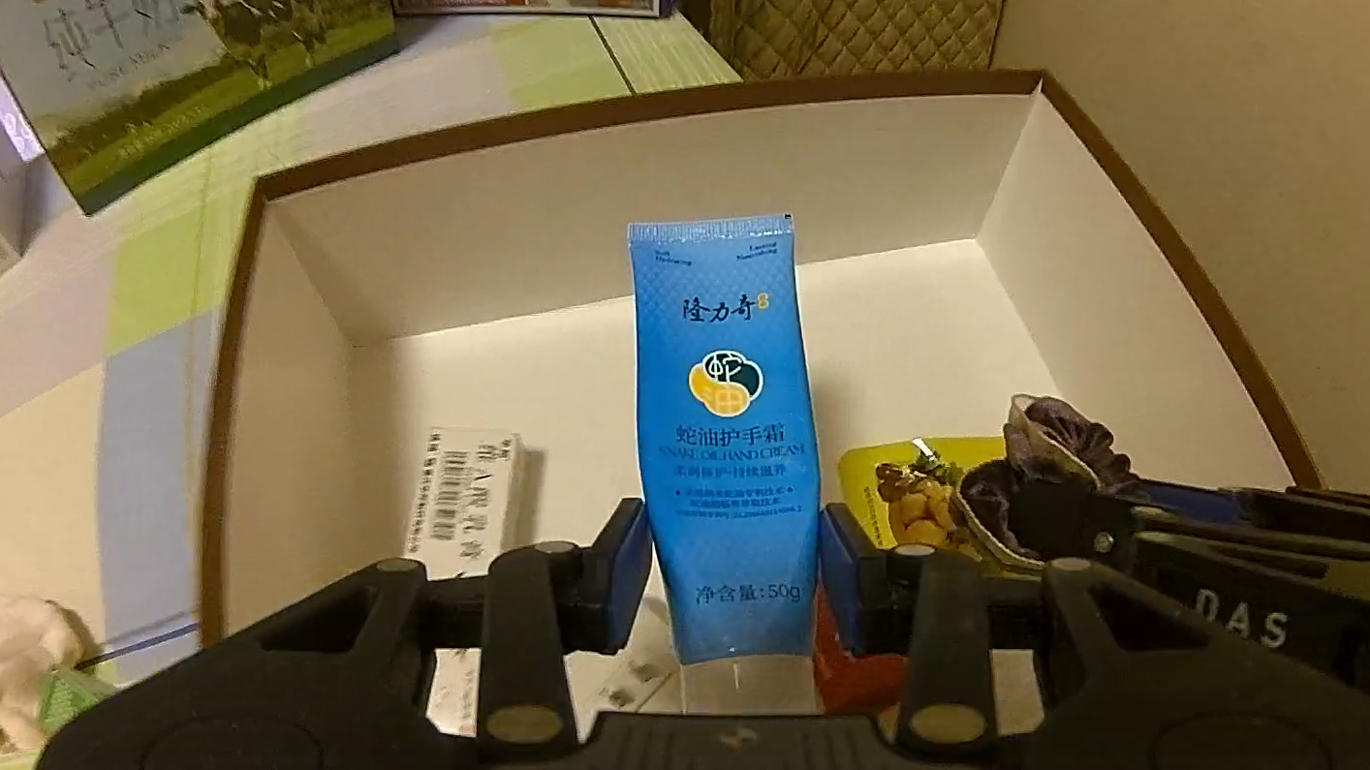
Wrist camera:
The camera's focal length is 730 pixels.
Give your best guess for how wide the blue hand-cream tube located at (x=728, y=436) is. Use cm. Digits only.
Answer: 3.9
What is the depth value of the white box located at (x=448, y=274) (cm)? Digits only.
Answer: 29.7
Which sits in front relative to the camera, the barcode located at (x=453, y=467) or the blue hand-cream tube located at (x=728, y=436)?
Answer: blue hand-cream tube
How long would a straight line from the blue hand-cream tube located at (x=728, y=436) to the white box located at (x=448, y=274) be (cm)? Digits only.
Answer: 19.2
